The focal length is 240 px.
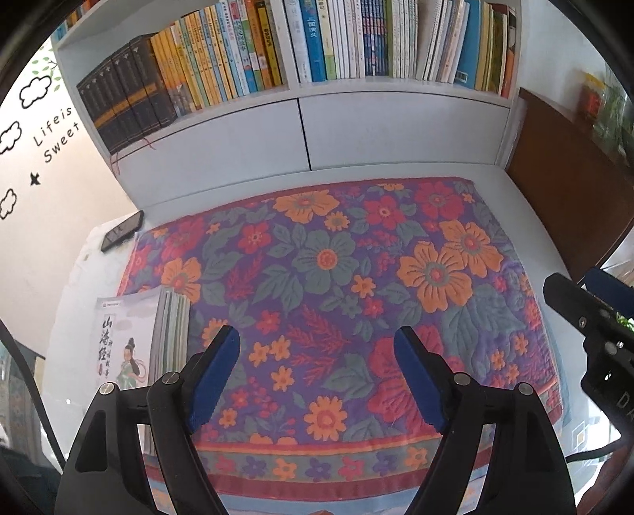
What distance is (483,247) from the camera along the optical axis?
12.82 inches

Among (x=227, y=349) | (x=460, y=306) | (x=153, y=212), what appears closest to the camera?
(x=227, y=349)

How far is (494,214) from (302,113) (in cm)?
41.3

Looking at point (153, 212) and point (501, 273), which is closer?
point (501, 273)

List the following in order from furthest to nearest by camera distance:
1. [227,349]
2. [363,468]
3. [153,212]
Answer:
[153,212], [363,468], [227,349]

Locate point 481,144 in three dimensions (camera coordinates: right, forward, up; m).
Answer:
(0.395, 0.424, 0.284)

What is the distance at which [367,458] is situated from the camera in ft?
0.650

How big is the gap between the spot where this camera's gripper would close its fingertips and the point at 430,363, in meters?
0.068

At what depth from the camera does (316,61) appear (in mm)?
341

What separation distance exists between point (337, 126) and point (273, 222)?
23.1 cm

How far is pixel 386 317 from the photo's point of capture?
0.292 meters

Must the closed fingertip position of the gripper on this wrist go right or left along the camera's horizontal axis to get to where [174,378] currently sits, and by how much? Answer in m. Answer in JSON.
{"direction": "left", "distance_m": 0.050}

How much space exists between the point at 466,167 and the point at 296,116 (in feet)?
1.305

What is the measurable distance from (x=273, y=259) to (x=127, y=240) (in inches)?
16.83

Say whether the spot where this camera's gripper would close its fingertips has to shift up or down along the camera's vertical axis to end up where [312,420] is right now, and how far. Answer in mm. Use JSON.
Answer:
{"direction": "down", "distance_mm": 140}

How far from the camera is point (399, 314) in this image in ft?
0.958

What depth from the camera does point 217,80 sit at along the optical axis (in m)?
0.352

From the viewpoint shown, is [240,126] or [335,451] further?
[240,126]

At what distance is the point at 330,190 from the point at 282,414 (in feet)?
1.250

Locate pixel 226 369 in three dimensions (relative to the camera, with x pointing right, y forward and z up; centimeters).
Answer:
(-3.8, 9.5, -4.6)

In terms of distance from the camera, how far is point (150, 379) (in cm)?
21.4

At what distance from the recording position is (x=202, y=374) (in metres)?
0.075

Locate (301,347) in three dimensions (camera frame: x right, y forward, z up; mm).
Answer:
(-15, 285, -101)

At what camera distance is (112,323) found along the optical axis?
0.265 meters

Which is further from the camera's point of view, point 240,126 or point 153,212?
point 153,212

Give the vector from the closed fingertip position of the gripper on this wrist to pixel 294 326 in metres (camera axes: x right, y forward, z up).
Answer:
(-0.025, 0.172, -0.044)

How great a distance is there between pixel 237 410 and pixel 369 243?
0.964ft
